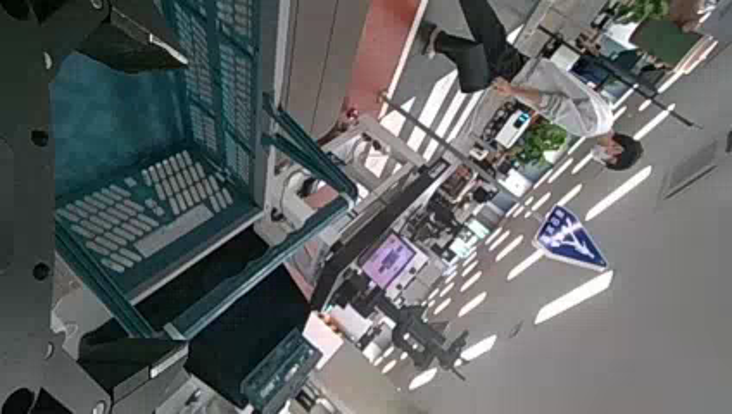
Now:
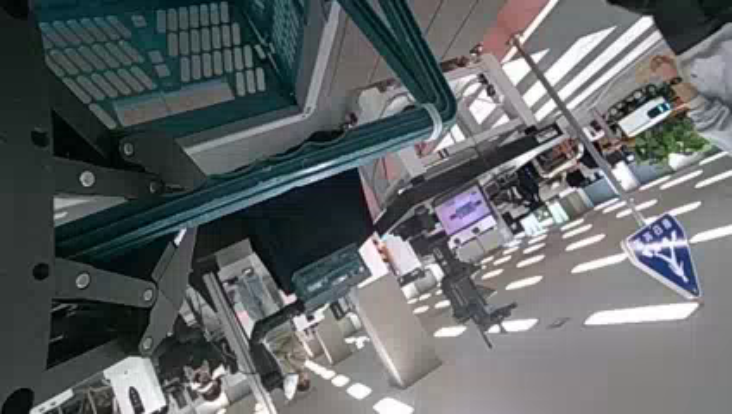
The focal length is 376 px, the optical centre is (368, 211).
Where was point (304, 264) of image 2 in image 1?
[250, 370]
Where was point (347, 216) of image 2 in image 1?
[283, 300]
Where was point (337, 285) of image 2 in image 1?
[291, 378]
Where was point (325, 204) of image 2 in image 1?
[254, 298]
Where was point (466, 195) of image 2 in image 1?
[387, 245]
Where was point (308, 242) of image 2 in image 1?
[247, 344]
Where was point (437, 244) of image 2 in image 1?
[376, 300]
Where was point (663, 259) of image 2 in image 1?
[569, 244]
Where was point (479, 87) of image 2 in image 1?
[365, 145]
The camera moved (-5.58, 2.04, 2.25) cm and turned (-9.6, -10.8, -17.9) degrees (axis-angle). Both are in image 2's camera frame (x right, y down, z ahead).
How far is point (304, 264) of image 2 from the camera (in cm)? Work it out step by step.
In image 1: (250, 370)
Lens distortion: small
Corrected for the turn = (250, 370) rotated by (9.6, 10.8, 17.9) degrees = (298, 267)
Parallax in x = 298 - 304 = -6 px, too small to triangulate
Depth ~ 244.8 cm
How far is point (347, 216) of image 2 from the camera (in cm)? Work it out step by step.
In image 1: (283, 300)
Lens distortion: small
Corrected for the turn = (283, 300) rotated by (9.6, 10.8, 17.9) degrees = (343, 217)
Parallax in x = 343 - 347 = -4 px, too small to triangulate
Depth ~ 257.4 cm
